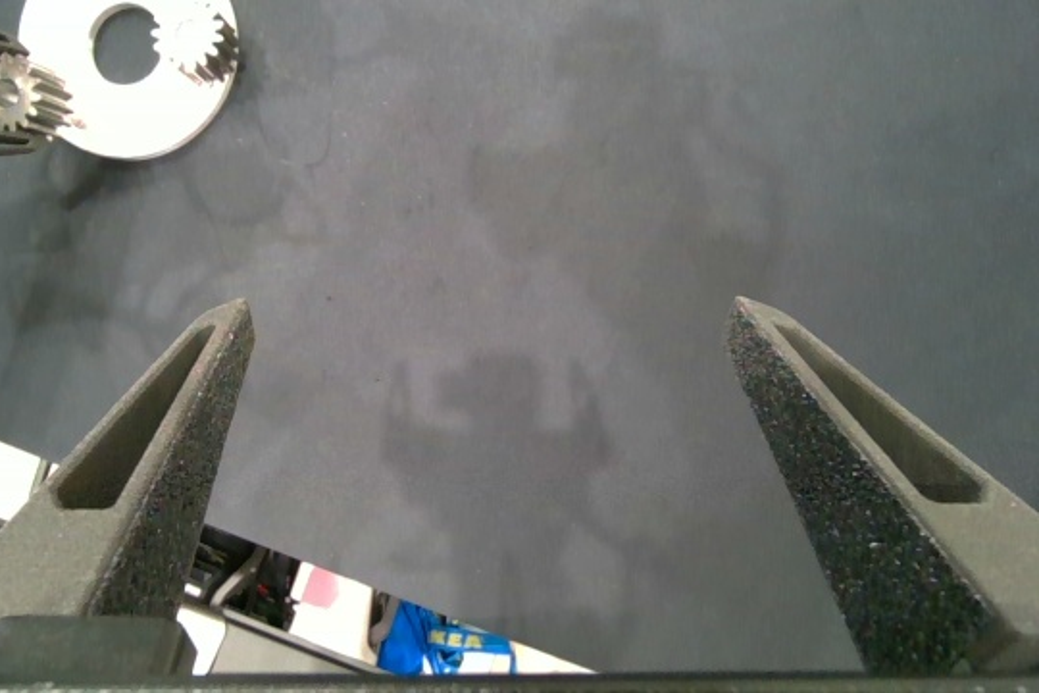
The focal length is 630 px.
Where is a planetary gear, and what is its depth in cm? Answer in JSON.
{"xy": [24, 97], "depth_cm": 33.7}
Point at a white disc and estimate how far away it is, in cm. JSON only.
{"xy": [143, 118], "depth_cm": 37.9}
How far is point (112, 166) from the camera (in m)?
0.391
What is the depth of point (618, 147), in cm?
36.5
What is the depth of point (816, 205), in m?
0.356
